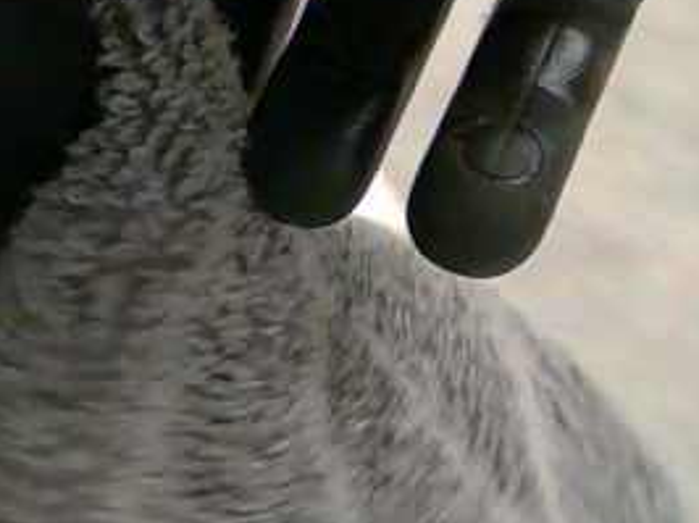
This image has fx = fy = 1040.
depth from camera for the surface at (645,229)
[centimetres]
69.3 cm.
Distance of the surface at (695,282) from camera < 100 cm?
Yes.
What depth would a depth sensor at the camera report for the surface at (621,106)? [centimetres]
72.5 cm.
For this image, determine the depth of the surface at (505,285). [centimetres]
72.8 cm.
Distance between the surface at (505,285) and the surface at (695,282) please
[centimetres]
11.7 cm.
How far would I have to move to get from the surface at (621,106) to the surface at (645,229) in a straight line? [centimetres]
8.8 cm.
